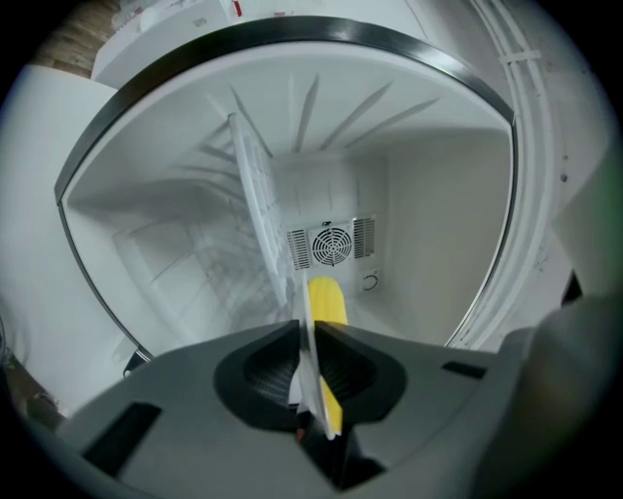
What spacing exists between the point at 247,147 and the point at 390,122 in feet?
0.418

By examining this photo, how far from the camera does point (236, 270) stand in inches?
11.54

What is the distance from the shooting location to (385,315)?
312mm

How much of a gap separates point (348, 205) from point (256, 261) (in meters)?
0.215

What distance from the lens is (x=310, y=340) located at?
0.101 m

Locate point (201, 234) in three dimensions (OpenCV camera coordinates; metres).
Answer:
(-0.208, -0.029, 0.240)

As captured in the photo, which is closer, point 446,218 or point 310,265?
point 446,218

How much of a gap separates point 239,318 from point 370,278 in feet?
1.120

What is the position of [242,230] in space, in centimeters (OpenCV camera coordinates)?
(-12.8, -3.6, 26.2)

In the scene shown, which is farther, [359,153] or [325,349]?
[359,153]

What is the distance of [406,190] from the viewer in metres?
0.221

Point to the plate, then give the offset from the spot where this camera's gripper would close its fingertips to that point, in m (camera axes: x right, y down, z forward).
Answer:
[307, 342], offset (-0.011, 0.019, -0.006)

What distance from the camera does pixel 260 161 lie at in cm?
12.4

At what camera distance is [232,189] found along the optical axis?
0.228 meters

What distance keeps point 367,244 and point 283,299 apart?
24.0 cm

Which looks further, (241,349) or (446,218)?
(446,218)

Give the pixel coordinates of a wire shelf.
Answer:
[256,205]

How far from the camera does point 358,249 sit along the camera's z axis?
1.024 ft

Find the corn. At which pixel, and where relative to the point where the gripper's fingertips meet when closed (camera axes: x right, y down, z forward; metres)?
(327,301), offset (0.010, 0.002, 0.041)

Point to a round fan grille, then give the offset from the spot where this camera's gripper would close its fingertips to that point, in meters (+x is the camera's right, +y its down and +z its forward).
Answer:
[333,246], offset (0.038, -0.061, 0.182)

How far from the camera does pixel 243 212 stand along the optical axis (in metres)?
0.249
